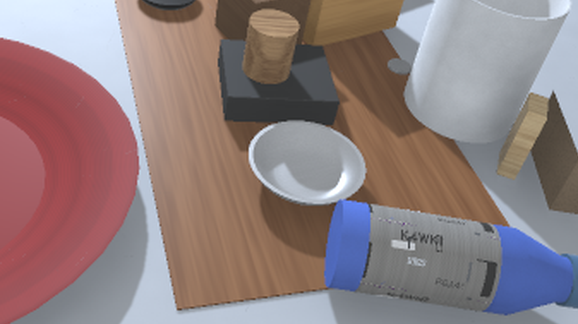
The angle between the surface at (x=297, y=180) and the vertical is 90 deg.
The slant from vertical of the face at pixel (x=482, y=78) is 0 deg.
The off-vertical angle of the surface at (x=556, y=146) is 0 deg.
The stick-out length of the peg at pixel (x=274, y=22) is 4 cm.
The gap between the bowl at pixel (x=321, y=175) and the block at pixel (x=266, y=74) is 2 cm.
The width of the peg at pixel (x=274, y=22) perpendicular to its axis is 3 cm.
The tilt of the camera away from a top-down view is 48 deg.
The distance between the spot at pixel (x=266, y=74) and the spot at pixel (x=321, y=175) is 8 cm.
